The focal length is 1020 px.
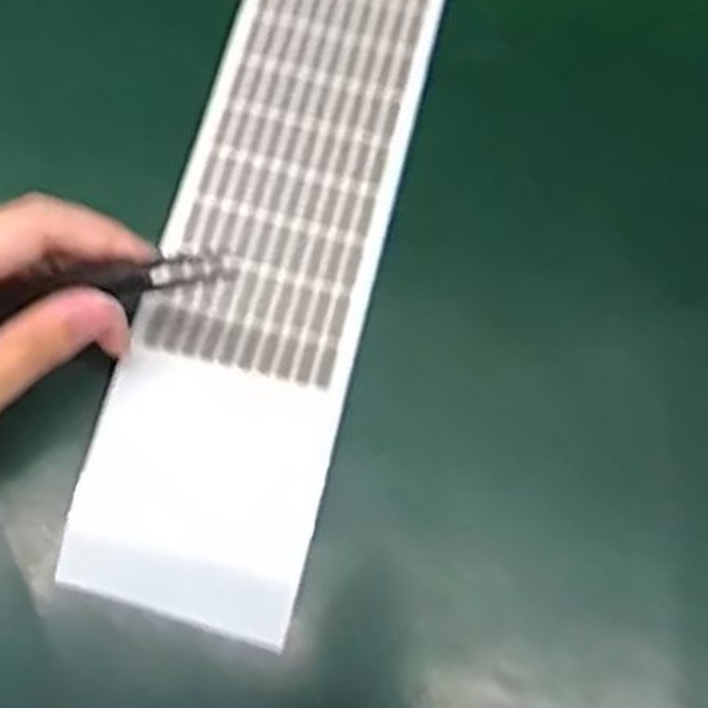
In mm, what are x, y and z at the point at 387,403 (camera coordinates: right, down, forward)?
(13, 21, 464)

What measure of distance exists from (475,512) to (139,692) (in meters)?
0.15

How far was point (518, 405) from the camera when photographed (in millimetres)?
436

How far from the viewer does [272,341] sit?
0.37 metres

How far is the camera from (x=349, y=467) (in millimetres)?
458

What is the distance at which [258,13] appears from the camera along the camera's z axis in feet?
1.37

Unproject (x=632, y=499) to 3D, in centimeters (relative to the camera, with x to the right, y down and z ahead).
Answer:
(9.6, 5.1, 39.0)

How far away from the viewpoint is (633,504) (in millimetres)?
389

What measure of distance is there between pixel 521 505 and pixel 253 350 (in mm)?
125

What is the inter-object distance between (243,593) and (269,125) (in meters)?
0.18

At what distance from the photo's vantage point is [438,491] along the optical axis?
0.44 metres

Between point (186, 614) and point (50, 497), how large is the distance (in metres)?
0.06

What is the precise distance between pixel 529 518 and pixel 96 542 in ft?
0.55

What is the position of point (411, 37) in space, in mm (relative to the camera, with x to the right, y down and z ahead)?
(23, -131, 425)

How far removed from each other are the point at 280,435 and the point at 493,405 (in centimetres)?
11.5

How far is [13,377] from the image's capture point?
1.039 ft

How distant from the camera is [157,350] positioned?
365mm

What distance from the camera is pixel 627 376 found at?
41.5 centimetres
